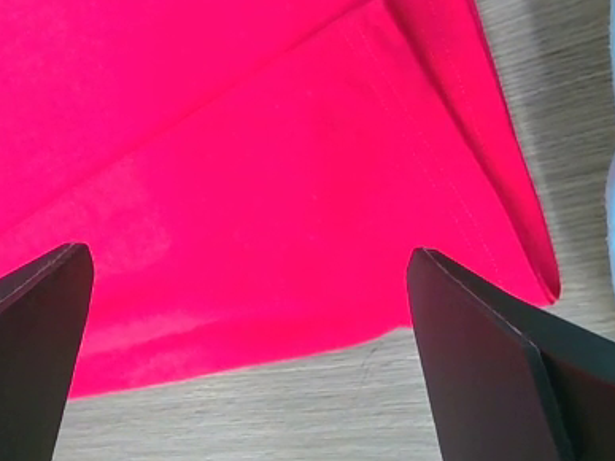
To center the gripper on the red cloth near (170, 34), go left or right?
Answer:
Left.
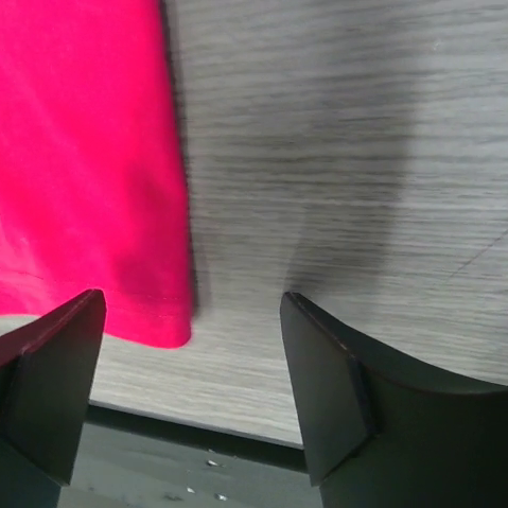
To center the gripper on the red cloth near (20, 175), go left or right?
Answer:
Left.
